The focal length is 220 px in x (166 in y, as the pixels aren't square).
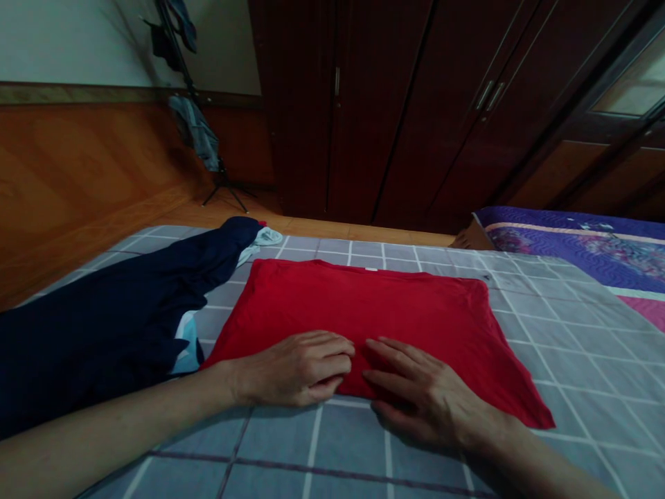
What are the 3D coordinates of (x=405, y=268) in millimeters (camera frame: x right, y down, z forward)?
(147, 50, 428)

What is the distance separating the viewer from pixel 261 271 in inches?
15.58

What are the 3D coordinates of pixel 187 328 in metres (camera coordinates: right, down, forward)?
(-0.201, 0.146, 0.318)

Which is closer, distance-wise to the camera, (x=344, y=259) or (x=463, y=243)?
(x=344, y=259)

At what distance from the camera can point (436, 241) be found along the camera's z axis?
63.25 inches

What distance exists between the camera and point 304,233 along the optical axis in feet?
5.74

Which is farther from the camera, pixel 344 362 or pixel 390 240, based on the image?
pixel 390 240

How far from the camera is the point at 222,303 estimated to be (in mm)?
366

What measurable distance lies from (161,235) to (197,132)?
4.232ft

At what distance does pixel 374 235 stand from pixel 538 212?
96.2 cm

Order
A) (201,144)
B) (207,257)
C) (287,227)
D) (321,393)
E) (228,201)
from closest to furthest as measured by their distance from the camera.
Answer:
(321,393) → (207,257) → (201,144) → (287,227) → (228,201)

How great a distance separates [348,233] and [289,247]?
3.971ft

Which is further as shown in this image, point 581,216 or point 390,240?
point 390,240

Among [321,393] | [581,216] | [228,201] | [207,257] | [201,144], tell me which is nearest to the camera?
[321,393]

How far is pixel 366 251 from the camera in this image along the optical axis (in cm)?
47.3

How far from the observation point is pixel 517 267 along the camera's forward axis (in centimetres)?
44.1

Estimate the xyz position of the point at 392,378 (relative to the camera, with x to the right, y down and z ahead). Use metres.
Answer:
(0.064, 0.183, 0.232)

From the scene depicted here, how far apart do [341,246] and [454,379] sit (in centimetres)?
34.2

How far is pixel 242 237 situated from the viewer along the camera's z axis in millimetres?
439

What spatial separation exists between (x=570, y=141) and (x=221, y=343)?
1.72 meters

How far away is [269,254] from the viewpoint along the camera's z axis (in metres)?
0.46

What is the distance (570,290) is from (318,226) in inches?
59.33

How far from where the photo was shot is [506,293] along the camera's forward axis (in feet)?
1.26
